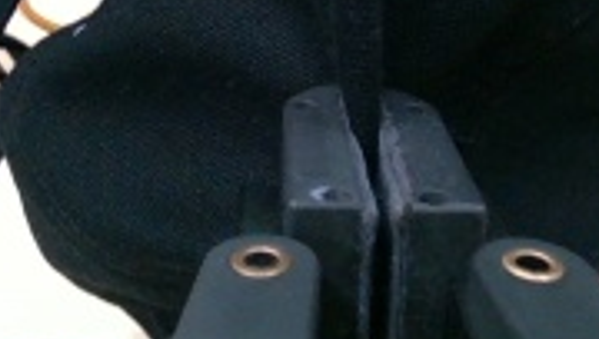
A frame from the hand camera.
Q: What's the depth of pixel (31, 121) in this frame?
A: 14.1 cm
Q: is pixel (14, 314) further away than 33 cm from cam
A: no
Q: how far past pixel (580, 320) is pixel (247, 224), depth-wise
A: 2.3 cm
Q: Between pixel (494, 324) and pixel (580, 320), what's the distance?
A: 0.7 cm
